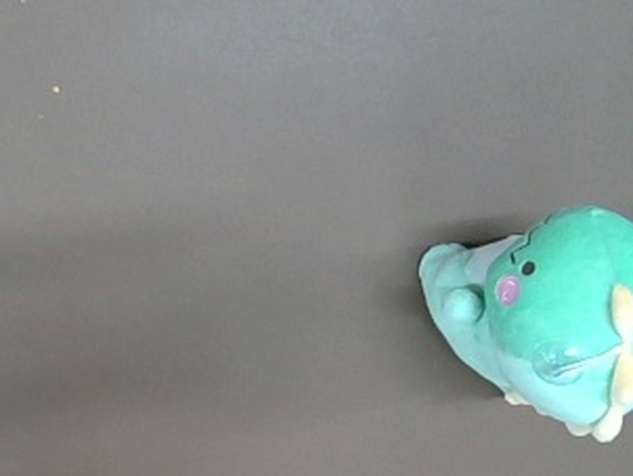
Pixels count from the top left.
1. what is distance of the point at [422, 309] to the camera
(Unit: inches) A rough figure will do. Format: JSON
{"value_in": 25}
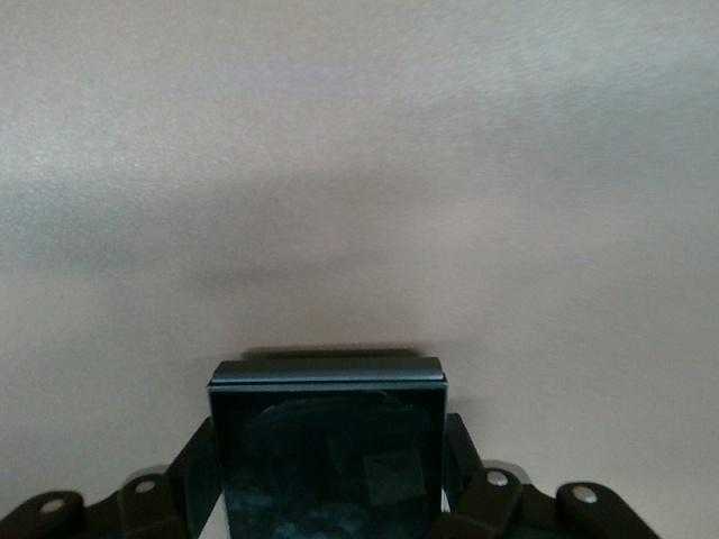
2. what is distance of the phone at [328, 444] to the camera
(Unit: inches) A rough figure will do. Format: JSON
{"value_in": 5}
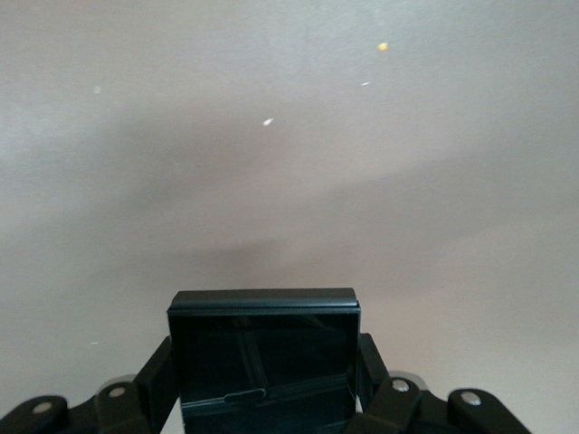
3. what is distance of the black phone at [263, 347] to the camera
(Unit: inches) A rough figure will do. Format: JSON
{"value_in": 5}
